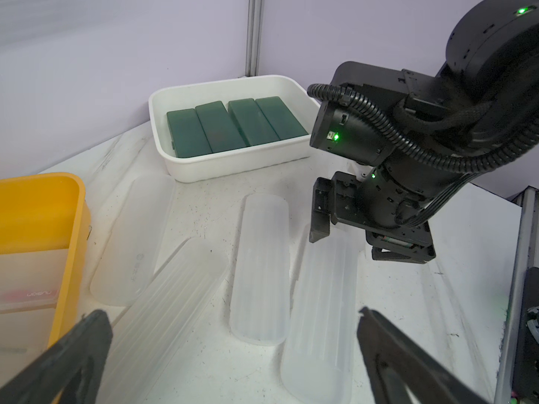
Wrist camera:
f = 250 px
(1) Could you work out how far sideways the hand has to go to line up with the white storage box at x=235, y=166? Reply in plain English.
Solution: 0.7 cm left or so.
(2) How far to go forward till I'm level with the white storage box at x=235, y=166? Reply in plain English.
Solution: Close to 36.8 cm.
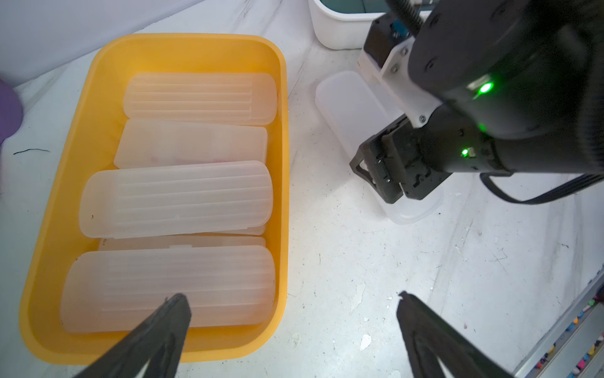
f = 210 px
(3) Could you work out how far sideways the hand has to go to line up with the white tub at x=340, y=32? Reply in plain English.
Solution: 6.9 cm right or so.
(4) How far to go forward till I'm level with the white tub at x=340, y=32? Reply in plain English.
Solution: Close to 33.8 cm.
